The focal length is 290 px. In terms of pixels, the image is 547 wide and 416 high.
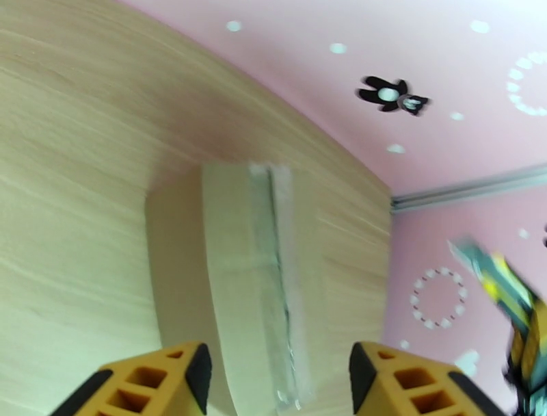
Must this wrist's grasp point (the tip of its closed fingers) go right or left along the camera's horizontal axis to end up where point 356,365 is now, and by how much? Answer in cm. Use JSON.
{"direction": "right", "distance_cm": 2.4}

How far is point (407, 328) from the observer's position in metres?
0.697

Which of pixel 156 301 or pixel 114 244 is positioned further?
pixel 156 301

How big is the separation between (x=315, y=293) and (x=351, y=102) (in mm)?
399

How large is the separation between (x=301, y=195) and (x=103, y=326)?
0.902 feet

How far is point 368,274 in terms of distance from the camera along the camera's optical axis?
2.157ft

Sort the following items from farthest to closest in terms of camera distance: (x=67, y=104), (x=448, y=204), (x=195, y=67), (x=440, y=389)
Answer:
(x=448, y=204), (x=195, y=67), (x=67, y=104), (x=440, y=389)

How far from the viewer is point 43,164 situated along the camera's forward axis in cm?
24.4

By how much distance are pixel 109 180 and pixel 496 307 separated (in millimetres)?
835

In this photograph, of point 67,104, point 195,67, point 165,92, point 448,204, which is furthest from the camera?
point 448,204

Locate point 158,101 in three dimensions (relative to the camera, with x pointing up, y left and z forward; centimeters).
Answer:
(16.0, 17.1, 36.1)

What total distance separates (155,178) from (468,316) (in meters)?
0.758

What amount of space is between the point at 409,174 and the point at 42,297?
819 mm

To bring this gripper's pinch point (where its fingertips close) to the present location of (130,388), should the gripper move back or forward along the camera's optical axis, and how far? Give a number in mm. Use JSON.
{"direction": "back", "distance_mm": 35}

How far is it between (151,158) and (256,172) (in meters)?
0.184

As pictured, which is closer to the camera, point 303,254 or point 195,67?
point 303,254

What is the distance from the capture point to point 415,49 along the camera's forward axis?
1.211 ft

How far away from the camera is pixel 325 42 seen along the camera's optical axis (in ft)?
1.312

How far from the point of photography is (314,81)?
1.596ft

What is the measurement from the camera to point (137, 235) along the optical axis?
1.061ft

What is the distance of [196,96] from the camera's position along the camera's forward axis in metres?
0.407

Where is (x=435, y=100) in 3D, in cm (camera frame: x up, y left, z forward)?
(21.7, -30.5, 45.8)

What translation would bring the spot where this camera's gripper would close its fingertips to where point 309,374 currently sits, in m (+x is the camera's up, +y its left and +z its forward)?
(-0.113, -0.029, 0.164)

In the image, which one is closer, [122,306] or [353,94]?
[122,306]

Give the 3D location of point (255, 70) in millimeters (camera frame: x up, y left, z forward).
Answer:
(262, 42, 481)

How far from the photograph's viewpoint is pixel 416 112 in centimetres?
50.4

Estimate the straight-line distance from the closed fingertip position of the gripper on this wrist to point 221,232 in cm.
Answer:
14.4
